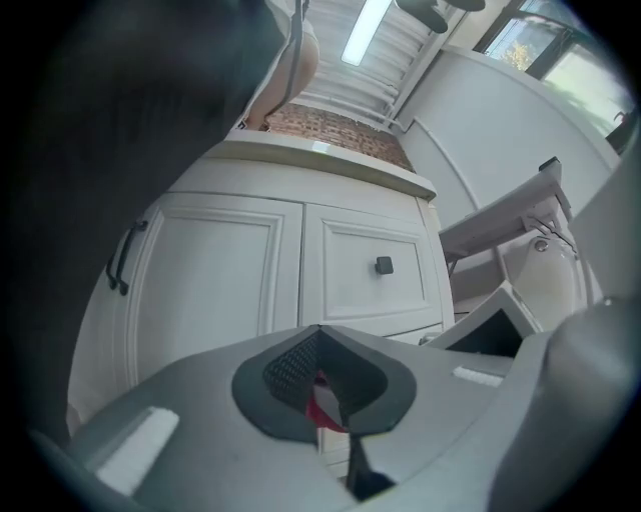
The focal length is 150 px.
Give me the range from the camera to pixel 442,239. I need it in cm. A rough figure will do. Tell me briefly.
Roughly 55cm from the viewpoint.
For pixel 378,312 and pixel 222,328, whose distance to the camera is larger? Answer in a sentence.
I'd go with pixel 378,312.
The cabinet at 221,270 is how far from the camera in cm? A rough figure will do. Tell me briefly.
Depth: 19cm.
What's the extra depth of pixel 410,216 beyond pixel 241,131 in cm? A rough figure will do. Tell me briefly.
Roughly 9cm.
